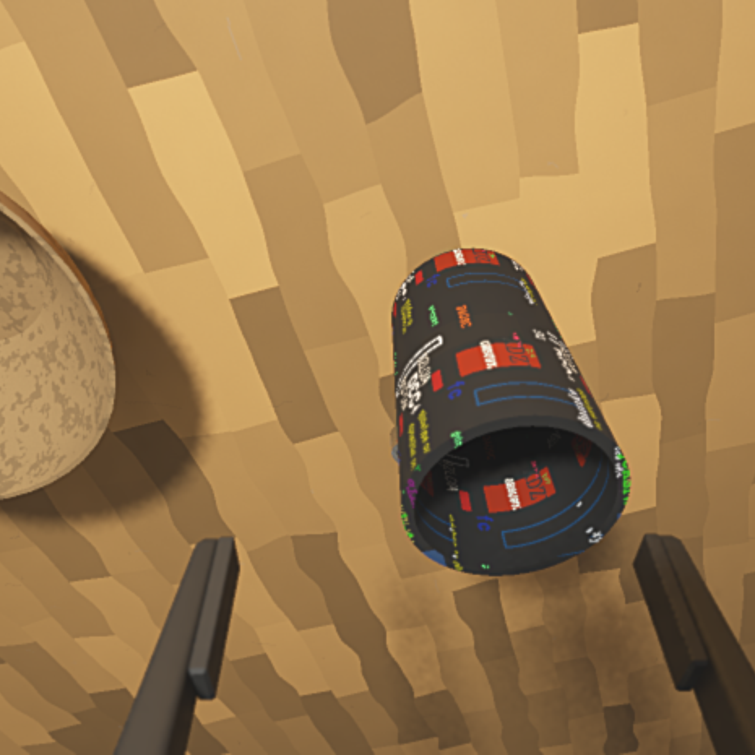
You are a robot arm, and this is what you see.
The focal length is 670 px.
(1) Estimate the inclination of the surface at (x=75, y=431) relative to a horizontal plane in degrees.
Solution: 62
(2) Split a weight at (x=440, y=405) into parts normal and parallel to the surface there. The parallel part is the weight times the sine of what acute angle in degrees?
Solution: 89
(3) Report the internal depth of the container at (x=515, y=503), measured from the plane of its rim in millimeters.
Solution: 77
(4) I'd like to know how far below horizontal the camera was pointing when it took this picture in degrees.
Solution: 53
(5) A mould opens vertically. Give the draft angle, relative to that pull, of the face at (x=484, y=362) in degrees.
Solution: 1
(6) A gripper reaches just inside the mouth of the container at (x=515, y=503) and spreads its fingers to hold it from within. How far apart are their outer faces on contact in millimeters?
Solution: 47
